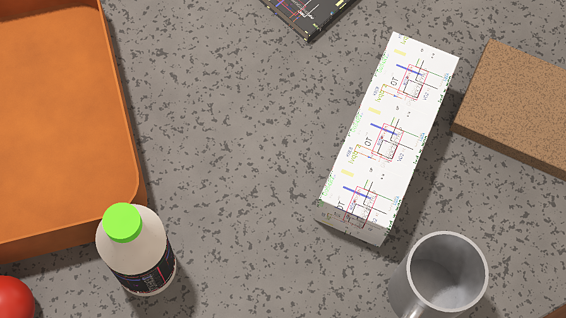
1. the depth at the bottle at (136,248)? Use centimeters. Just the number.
63.7
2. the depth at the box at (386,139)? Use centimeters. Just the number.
75.3
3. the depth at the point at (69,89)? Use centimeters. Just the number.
82.9
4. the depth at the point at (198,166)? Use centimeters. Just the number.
80.7
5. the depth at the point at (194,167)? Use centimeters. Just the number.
80.6
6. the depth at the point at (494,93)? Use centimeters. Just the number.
82.5
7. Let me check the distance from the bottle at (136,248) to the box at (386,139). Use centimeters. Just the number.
26.5
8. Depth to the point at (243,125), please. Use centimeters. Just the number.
82.5
